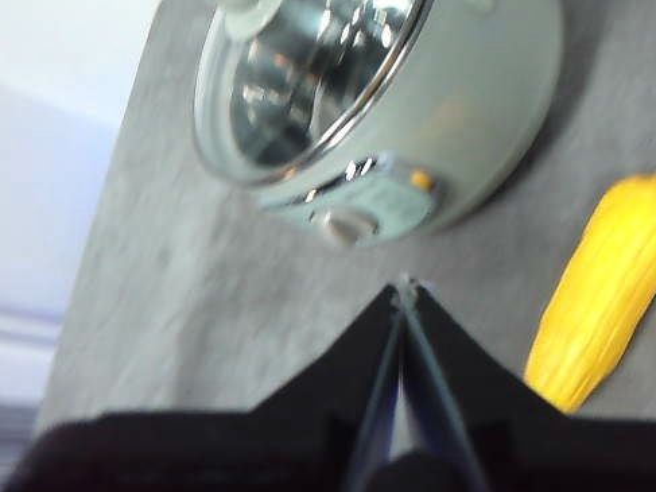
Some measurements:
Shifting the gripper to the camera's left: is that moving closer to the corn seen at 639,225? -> No
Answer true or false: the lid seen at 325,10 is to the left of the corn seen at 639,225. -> True
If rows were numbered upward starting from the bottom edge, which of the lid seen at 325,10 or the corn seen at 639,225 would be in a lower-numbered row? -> The corn
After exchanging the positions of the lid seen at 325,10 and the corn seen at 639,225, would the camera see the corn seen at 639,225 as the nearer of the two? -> No
